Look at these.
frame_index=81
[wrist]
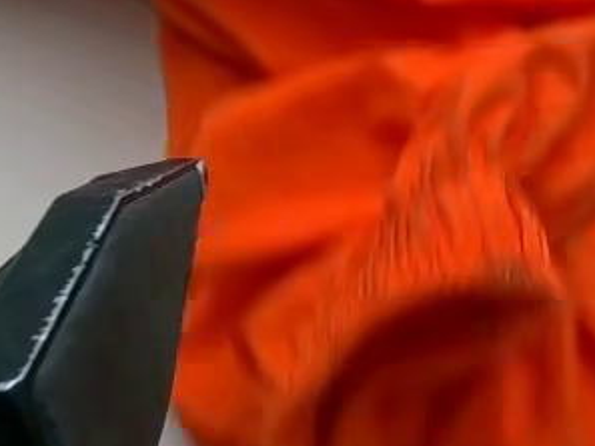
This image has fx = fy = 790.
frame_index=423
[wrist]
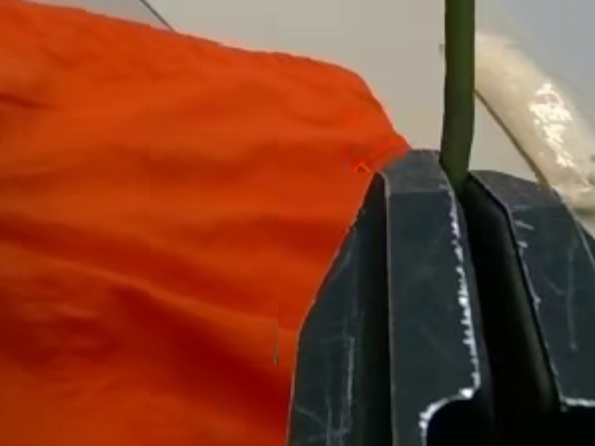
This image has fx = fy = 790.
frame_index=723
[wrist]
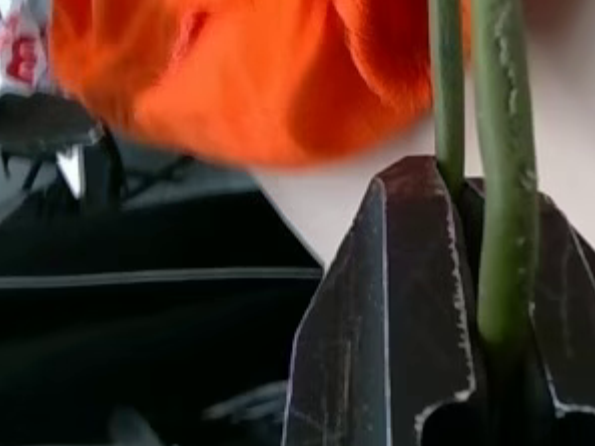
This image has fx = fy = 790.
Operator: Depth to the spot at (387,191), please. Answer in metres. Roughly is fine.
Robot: Close to 0.08 m.
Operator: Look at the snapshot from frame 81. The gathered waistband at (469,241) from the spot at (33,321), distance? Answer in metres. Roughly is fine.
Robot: Straight line: 0.09 m.
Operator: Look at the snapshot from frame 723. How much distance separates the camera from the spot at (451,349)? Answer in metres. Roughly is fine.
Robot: Roughly 0.06 m from the viewpoint.
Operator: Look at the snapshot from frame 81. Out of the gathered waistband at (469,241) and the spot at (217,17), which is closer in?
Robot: The gathered waistband at (469,241) is closest.
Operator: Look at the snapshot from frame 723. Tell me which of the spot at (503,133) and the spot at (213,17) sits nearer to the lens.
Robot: I'd say the spot at (503,133).
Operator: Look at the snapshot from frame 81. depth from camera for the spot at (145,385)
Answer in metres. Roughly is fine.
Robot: Estimated at 0.08 m.
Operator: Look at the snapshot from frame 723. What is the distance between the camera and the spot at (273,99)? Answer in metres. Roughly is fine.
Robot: 0.19 m from the camera.
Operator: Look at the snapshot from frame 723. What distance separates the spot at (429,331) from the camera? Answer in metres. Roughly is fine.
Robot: Approximately 0.06 m.
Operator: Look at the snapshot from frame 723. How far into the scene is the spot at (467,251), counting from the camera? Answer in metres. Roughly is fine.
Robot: 0.07 m or so.
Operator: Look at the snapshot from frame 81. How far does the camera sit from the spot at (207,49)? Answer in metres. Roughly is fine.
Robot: Approximately 0.23 m.
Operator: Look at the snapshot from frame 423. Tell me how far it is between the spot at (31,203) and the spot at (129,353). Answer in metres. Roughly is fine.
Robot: I get 0.07 m.
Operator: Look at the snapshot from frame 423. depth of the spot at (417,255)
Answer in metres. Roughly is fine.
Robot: I'd estimate 0.07 m.
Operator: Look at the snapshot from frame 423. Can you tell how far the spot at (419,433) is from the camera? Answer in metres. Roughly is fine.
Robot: Around 0.06 m.
